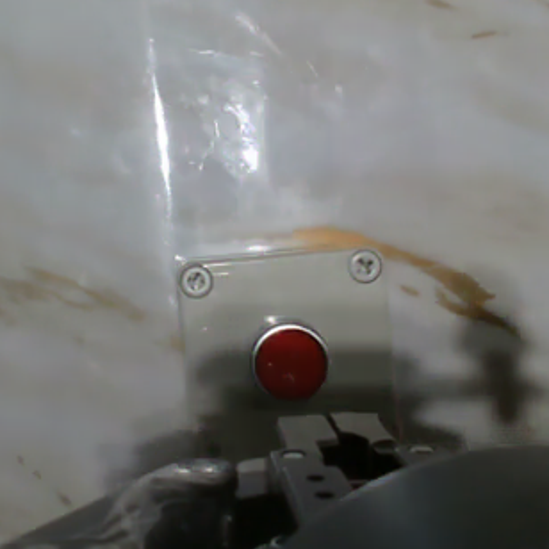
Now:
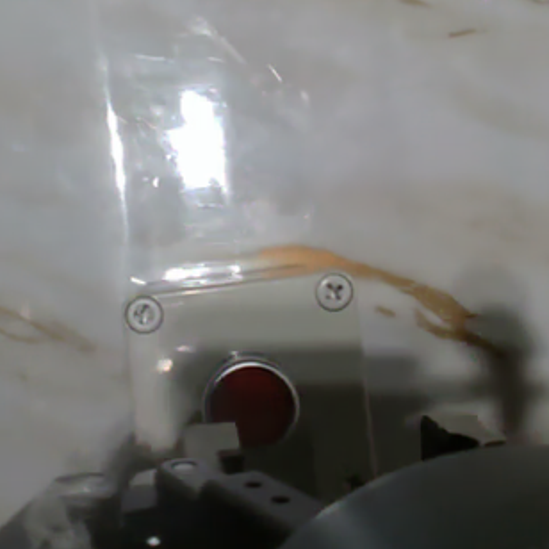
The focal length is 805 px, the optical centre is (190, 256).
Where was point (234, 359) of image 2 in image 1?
[277, 322]
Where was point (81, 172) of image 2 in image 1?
[133, 155]
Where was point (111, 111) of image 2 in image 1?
[158, 98]
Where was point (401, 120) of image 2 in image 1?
[427, 114]
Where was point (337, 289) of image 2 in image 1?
[368, 264]
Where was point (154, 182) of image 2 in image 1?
[199, 166]
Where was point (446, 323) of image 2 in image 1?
[465, 302]
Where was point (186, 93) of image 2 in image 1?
[230, 84]
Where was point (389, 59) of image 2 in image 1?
[418, 58]
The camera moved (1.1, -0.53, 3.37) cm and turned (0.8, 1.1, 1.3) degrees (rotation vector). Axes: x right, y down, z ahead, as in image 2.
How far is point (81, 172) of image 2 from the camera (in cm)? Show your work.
Same point in image 1: (133, 155)
Lens distortion: small
With the camera's turn undone = (133, 155) rotated by (-0.8, -1.1, -1.3) degrees = (115, 168)
Parallax in x = 115 - 81 = 34 px
Pixels from centre = 115 - 190 = -75 px
Depth = (focal length * move right - pixels from centre * move ahead) / parallax = (805 * 1.1 - (-75) * 3.37) / 34 = (885.5 - (-252.75)) / 34 = 1138.25 / 34 = 33.5 cm
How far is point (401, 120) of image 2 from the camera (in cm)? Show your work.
Same point in image 1: (427, 114)
Lens distortion: small
With the camera's turn undone = (427, 114) rotated by (-0.8, -1.1, -1.3) degrees = (407, 121)
Parallax in x = 407 - 401 = 6 px, too small to triangulate
Depth ≈ 33.4 cm
